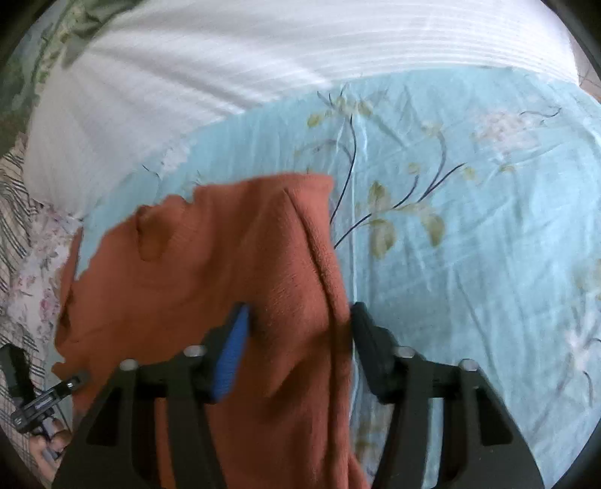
> between the surface at (365,182) and the surface at (219,356) which is further from camera
Answer in JSON.
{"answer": "surface at (365,182)"}
> Which one is more in the foreground, the surface at (308,385) or the surface at (204,282)? Answer in JSON.
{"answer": "surface at (308,385)"}
> 5 inches: is the surface at (127,213) farther than that from the camera? Answer in JSON.
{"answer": true}
> Kindly provide the distance between the surface at (364,201) and the surface at (204,282). (Unit: inches) Answer in JSON.
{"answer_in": 4.6}
> Roughly how far is the surface at (199,179) from the surface at (219,356) in the actual scene in inches? Answer in JSON.
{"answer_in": 7.9}
> What is the depth value of the surface at (199,179) in inches? Answer in JSON.
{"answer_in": 8.8}
> i need the depth for the surface at (364,201)
(Unit: inches) Answer in JSON.
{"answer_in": 4.8}
